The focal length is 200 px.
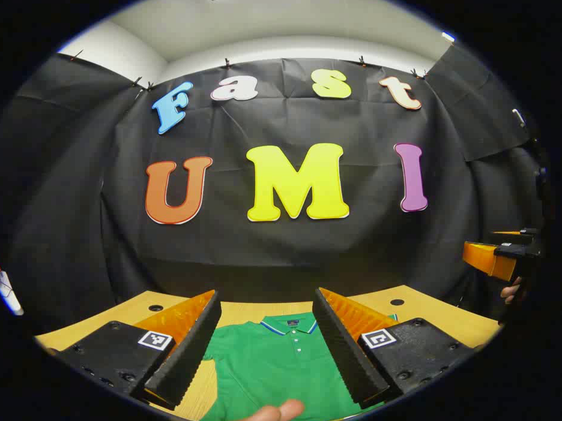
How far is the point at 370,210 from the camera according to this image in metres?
0.580

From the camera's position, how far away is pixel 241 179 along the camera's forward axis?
0.636 metres

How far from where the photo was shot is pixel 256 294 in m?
0.586

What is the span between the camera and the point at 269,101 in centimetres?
69.5

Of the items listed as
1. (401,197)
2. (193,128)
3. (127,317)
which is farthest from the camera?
(193,128)

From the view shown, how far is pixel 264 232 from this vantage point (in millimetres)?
599

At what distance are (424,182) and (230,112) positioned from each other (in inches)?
33.07

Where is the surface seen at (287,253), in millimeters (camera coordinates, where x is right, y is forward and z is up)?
(21, 588, -153)

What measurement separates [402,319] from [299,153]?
67.7 centimetres

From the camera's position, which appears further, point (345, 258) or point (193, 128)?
point (193, 128)

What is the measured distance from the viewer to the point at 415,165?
591mm

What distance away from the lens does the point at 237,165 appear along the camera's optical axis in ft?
2.123

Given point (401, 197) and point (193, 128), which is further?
point (193, 128)

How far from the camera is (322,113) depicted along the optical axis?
0.668 m

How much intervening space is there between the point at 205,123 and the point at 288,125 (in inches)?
13.97

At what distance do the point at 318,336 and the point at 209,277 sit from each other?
409 mm

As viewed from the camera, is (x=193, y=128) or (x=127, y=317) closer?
(x=127, y=317)

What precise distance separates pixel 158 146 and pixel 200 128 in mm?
211

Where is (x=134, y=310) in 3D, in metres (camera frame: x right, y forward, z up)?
(-0.456, 0.387, -0.356)

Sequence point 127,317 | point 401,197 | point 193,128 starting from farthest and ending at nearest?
1. point 193,128
2. point 401,197
3. point 127,317

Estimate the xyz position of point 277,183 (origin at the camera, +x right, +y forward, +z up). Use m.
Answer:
(-0.012, 0.622, 0.099)

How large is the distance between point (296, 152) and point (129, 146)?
74.1cm

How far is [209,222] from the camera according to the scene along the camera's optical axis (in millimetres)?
607
